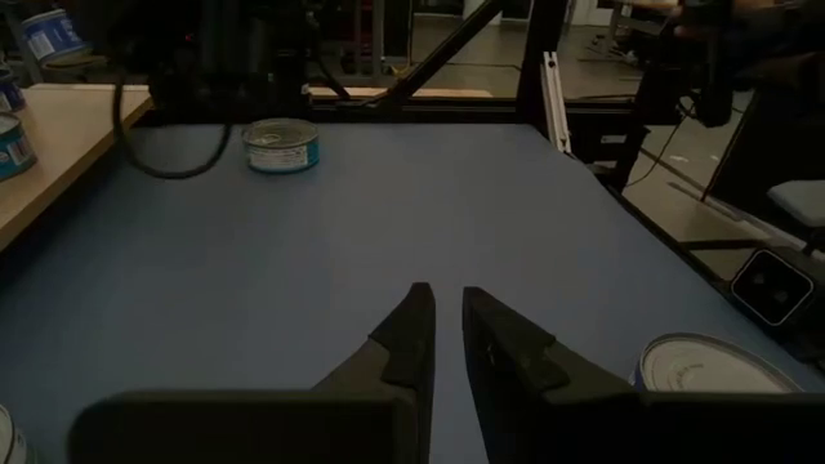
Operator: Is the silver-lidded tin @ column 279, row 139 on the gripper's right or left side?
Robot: left
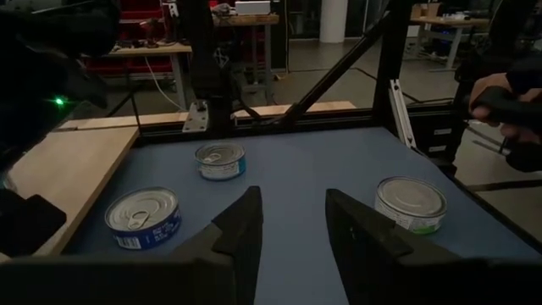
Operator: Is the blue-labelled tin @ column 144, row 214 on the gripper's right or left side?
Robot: left
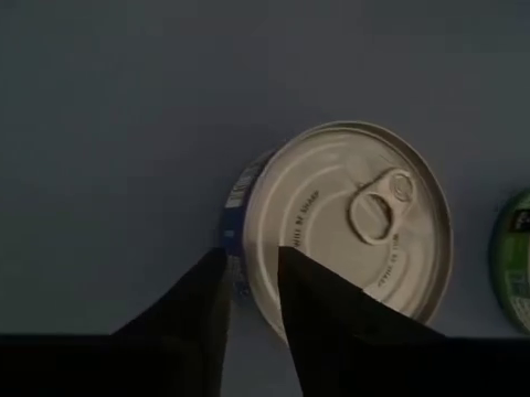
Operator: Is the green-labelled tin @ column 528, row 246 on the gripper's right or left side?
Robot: right
